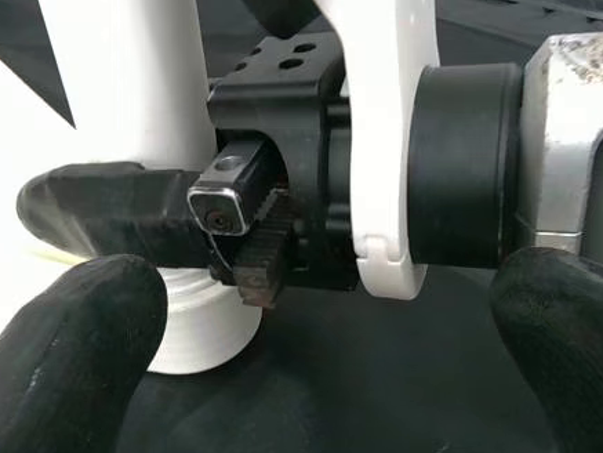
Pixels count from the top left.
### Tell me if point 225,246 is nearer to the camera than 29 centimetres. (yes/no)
Yes

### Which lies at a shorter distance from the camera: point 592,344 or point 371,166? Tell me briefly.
Between point 592,344 and point 371,166, the one that comes first in depth is point 592,344.

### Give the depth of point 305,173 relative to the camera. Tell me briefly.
Along the camera's viewing axis, point 305,173 is 11.8 centimetres out.

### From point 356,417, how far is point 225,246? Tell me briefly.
Measured point to point, point 356,417 and point 225,246 are 7.6 centimetres apart.

